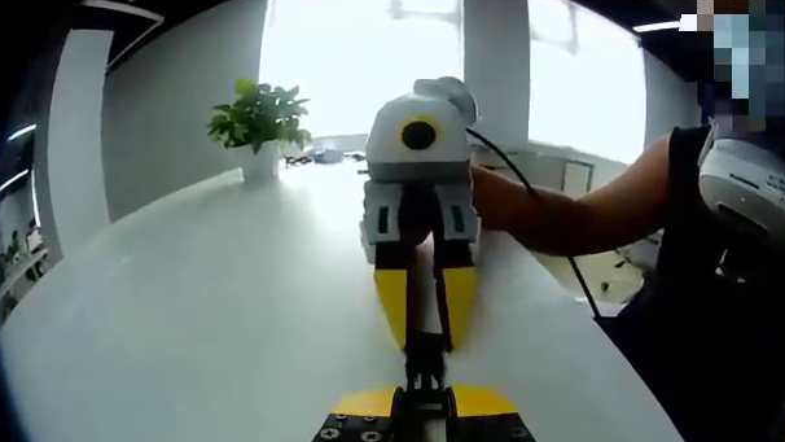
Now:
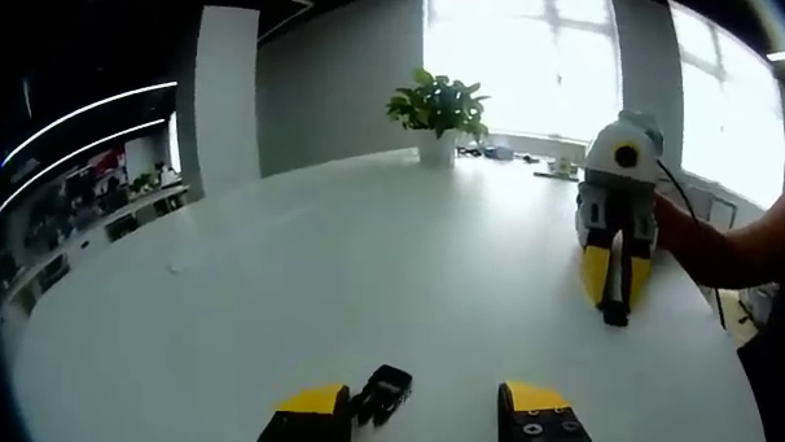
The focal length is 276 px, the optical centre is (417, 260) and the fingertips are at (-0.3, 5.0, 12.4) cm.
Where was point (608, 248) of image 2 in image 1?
[405, 266]
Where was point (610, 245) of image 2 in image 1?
[413, 258]
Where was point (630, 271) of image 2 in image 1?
[443, 290]
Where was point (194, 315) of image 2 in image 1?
out of view
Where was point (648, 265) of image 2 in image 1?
[471, 271]
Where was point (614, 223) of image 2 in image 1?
[413, 228]
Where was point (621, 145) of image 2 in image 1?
[408, 122]
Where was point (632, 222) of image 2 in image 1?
[441, 219]
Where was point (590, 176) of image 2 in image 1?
[374, 172]
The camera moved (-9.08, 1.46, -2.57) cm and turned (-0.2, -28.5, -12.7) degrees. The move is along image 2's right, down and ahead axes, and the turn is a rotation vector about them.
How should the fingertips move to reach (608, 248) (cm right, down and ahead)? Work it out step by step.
In image 1: (405, 266)
Lens distortion: too large to triangulate
Depth ≈ 19.2 cm
Right of the camera ≈ 16.1 cm
Down from the camera ≈ -1.1 cm
From the fingertips = (right, down, depth) − fingertips = (16.1, -1.1, 19.2) − (-0.3, 5.0, 12.4) = (16.4, -6.1, 6.8) cm
Is that point where the fingertips would close? no
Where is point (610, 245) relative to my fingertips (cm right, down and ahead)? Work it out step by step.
In image 1: (413, 258)
Lens distortion: too large to triangulate
Depth ≈ 19.3 cm
Right of the camera ≈ 16.5 cm
Down from the camera ≈ -1.3 cm
From the fingertips = (right, down, depth) − fingertips = (16.5, -1.3, 19.3) − (-0.3, 5.0, 12.4) = (16.8, -6.3, 6.9) cm
Is that point where the fingertips would close? no
